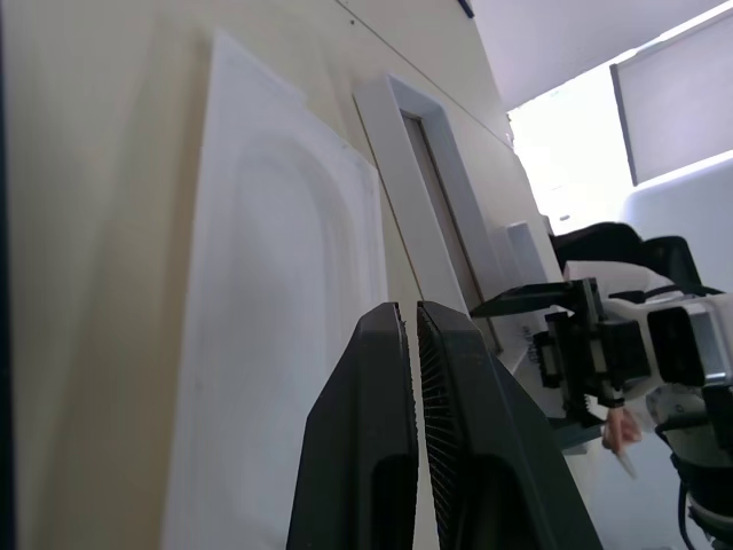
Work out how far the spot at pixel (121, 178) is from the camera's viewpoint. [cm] Maybe 10.9cm.
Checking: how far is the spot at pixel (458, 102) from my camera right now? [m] Depth: 0.453m.
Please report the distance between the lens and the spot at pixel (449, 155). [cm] Roughly 33.0cm.
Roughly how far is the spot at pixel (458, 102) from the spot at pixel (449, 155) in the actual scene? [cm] 15.3cm
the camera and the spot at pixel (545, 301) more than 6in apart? Yes
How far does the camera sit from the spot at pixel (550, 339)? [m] About 0.293m from the camera.
